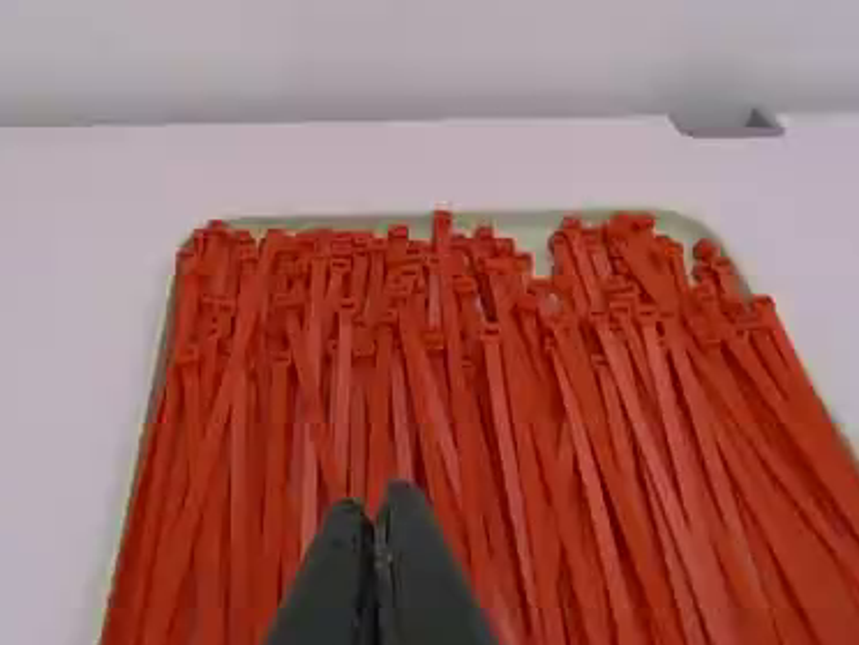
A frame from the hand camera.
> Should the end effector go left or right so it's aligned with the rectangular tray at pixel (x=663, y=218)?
Right
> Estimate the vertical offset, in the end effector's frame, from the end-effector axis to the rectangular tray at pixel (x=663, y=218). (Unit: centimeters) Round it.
Down by 13 cm
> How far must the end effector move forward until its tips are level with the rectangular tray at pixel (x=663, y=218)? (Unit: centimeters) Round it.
34 cm
